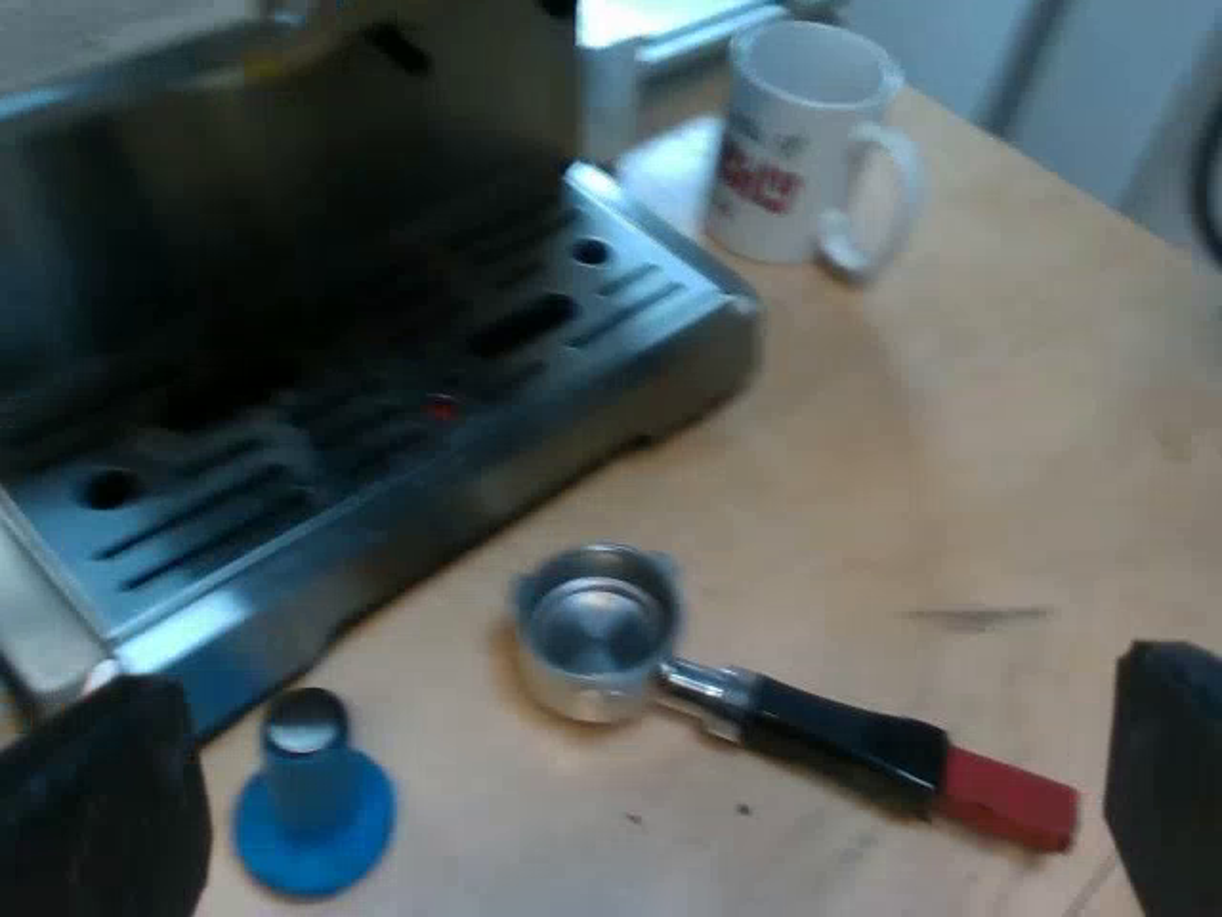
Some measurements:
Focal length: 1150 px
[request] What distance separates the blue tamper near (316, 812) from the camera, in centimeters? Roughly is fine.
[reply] Its depth is about 35 centimeters.
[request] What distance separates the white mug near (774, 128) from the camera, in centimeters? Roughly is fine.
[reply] Its depth is about 56 centimeters.
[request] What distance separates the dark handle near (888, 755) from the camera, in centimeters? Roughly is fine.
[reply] Its depth is about 40 centimeters.
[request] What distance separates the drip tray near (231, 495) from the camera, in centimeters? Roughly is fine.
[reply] Its depth is about 40 centimeters.
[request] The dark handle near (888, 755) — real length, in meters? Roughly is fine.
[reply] I'd guess 0.07 meters.
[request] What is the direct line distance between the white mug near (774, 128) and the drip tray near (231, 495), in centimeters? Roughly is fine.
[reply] 32 centimeters or so.
